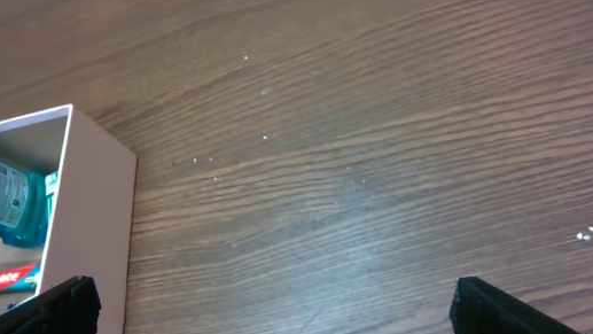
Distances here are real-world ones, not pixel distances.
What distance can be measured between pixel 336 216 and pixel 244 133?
0.419ft

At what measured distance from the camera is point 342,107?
1.216ft

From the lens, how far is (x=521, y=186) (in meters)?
0.31

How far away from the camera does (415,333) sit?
278 millimetres

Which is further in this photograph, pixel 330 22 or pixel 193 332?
pixel 330 22

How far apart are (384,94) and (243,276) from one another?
0.21m

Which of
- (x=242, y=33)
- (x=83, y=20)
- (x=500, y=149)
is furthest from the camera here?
(x=83, y=20)

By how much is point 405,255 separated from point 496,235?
2.72 inches

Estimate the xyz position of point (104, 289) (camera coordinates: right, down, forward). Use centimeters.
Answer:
(-16.0, 10.3, 30.0)

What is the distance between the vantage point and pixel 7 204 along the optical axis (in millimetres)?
322

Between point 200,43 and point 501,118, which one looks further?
point 200,43

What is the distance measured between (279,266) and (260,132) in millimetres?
135

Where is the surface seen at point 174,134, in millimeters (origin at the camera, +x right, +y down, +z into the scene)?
(-133, -35, 395)

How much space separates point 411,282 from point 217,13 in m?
0.38

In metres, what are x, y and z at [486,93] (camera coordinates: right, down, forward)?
(0.172, -0.067, 0.348)

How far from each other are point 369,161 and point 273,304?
150 millimetres

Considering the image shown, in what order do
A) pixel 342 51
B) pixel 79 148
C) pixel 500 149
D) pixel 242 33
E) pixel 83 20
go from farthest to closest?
pixel 83 20 > pixel 242 33 > pixel 342 51 > pixel 500 149 > pixel 79 148

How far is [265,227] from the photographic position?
0.33 meters

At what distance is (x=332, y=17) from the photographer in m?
0.42

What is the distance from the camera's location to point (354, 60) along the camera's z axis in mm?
392

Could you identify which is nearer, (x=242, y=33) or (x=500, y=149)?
(x=500, y=149)

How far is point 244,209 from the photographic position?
34.4 cm

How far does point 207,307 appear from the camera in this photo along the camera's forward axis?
31.3 centimetres
